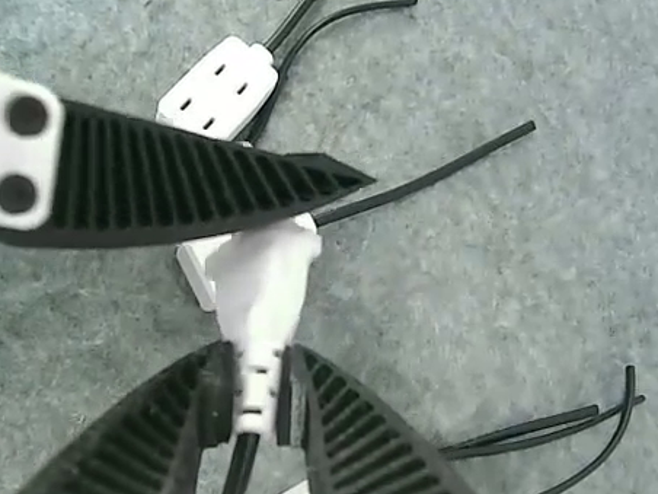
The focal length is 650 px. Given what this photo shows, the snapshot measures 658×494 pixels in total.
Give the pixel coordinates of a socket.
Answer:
(198, 267)

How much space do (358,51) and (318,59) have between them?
0.02m

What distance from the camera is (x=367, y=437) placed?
9.9 cm

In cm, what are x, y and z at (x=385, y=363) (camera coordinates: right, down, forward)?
(2.5, 5.1, 28.8)

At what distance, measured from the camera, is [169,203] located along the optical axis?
10.2cm

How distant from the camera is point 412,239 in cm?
30.6

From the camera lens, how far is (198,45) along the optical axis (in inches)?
11.45

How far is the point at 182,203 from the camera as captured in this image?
0.10 metres

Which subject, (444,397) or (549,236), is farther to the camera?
(549,236)

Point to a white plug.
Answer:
[270,273]

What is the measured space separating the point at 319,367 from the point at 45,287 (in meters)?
0.17

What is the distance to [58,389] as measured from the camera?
0.24 m

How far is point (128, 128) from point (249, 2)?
22.5cm

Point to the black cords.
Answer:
(437, 177)

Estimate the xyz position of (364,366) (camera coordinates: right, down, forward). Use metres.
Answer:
(0.016, 0.052, 0.285)

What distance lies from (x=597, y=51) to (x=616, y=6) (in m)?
0.04

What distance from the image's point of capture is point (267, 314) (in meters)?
0.11

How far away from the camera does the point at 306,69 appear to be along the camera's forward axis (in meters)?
0.31

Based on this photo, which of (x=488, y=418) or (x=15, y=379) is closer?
(x=15, y=379)

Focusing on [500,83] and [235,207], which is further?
[500,83]
